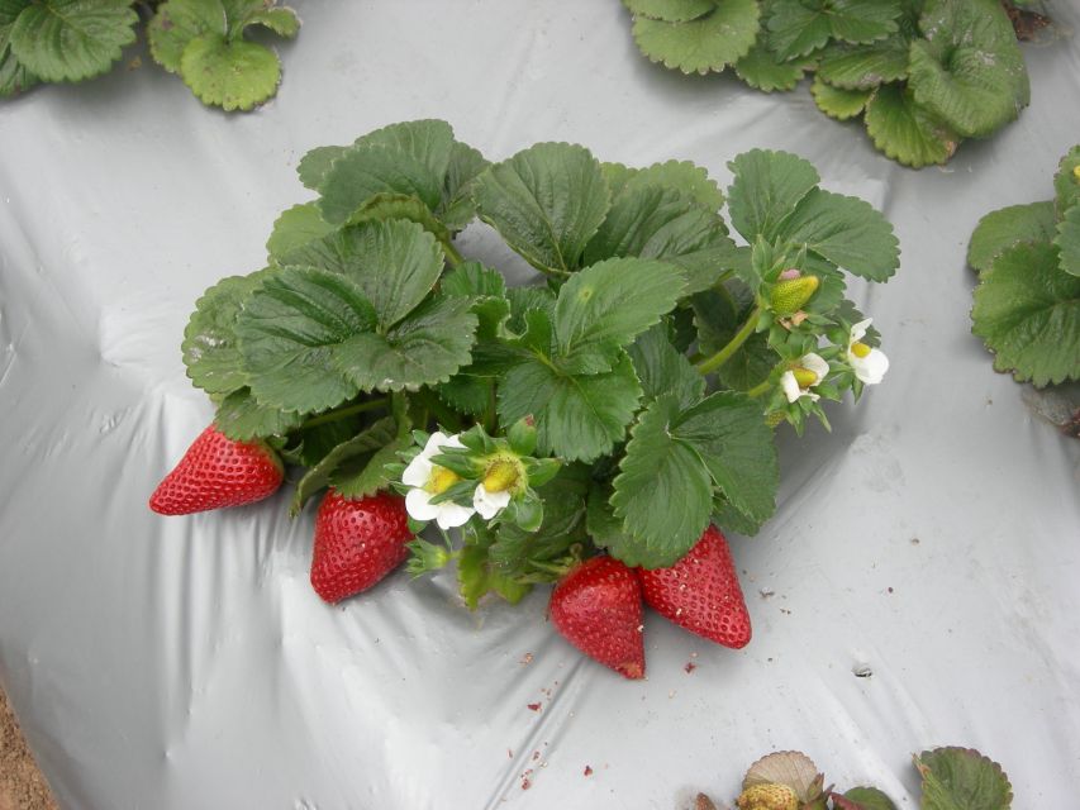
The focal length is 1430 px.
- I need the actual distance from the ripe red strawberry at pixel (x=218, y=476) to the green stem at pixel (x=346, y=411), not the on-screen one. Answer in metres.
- I'd say 0.056 m.
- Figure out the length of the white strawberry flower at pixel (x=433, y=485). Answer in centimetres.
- It's 2.9 cm long.
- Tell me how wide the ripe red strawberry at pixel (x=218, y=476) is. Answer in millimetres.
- Somewhere near 31 mm.
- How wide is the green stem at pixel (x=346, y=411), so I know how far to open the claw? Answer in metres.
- The green stem at pixel (x=346, y=411): about 0.004 m.
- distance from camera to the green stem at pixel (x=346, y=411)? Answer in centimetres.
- Around 54.7 cm.
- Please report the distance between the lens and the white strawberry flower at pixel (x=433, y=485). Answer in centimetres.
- The depth is 44.6 cm.
